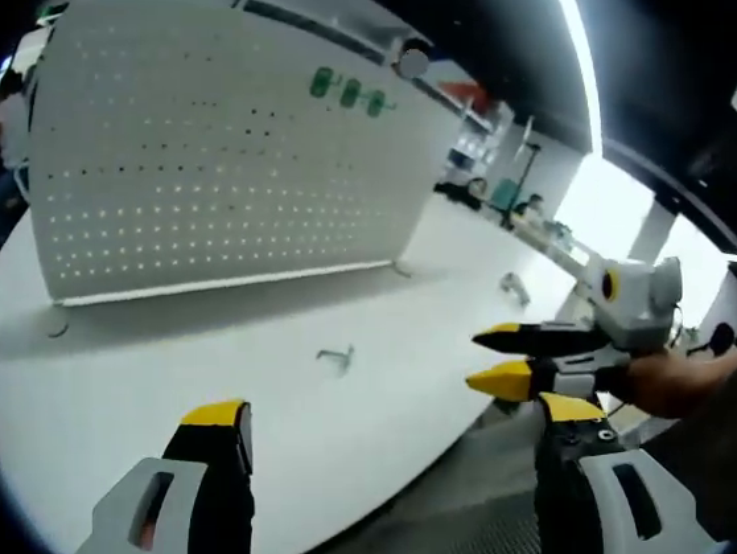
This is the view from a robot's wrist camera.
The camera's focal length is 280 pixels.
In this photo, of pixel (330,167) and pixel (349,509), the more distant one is pixel (330,167).
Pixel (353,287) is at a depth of 52 centimeters.
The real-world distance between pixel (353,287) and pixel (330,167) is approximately 22 centimeters.
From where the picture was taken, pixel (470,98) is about 322 centimeters away.
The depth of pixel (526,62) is 241 centimeters.
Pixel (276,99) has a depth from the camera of 28 centimeters.
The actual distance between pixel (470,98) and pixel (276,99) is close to 405 centimeters.
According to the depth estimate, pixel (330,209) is 45 centimeters from the camera.
